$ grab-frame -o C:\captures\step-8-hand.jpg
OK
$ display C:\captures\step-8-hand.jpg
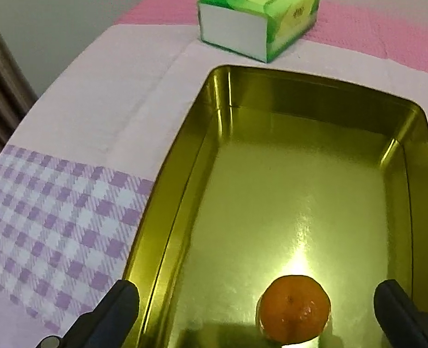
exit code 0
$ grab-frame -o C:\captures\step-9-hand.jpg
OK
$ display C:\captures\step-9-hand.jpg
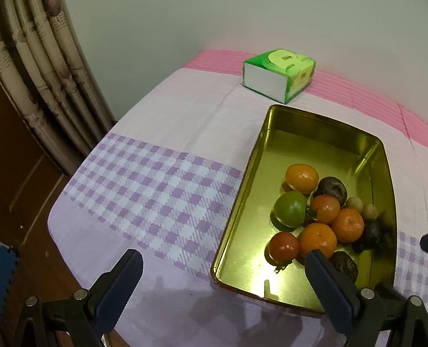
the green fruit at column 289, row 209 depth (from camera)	7.4 inches
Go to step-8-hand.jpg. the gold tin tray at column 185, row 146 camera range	7.6 inches
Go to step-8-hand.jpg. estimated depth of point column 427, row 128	6.5 inches
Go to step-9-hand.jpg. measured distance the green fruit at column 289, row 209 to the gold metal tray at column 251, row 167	2.3 inches
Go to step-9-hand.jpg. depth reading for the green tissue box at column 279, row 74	11.8 inches
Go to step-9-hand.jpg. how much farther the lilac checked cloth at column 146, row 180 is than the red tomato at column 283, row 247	3.5 inches
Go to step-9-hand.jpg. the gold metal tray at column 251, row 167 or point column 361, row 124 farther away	point column 361, row 124
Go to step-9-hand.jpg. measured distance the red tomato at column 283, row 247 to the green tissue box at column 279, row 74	10.8 inches
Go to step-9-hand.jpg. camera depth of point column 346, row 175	9.3 inches
